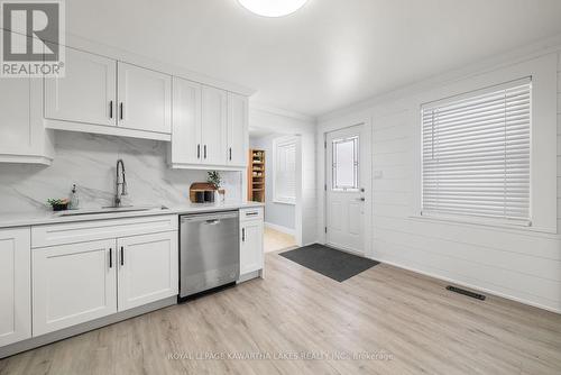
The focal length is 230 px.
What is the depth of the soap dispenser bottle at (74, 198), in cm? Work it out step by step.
Endpoints: (74, 183), (73, 209)
Real span ≈ 25.2 cm
Span in the image = √((74 − 73)² + (209 − 183)²) = 26 px
Distance = focal length × real span / span in the image = 230 × 25.2 / 26 = 222.9 cm
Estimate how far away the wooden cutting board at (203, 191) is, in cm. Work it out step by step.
Endpoints: (189, 189), (217, 189)
Real span ≈ 36.9 cm
Span in the image = 217 − 189 = 28 px
Distance = focal length × real span / span in the image = 230 × 36.9 / 28 = 303.1 cm
